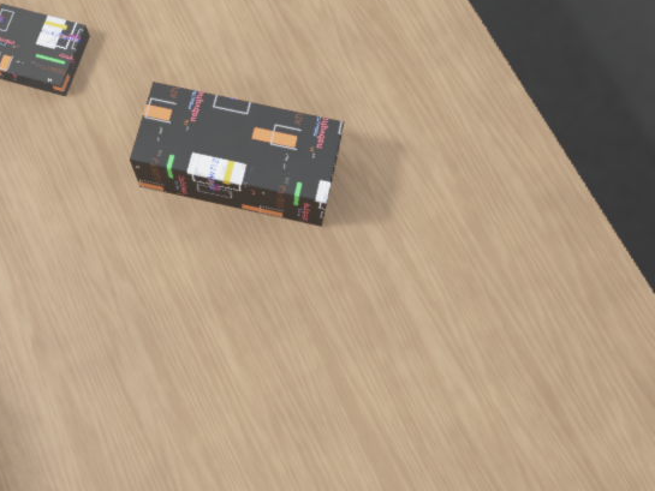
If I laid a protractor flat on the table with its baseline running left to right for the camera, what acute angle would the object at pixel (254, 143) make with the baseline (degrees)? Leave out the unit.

12

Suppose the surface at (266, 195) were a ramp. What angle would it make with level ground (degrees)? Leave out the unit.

89

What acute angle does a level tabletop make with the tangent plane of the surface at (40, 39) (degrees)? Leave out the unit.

0

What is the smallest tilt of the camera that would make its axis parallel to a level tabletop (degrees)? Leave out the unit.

73

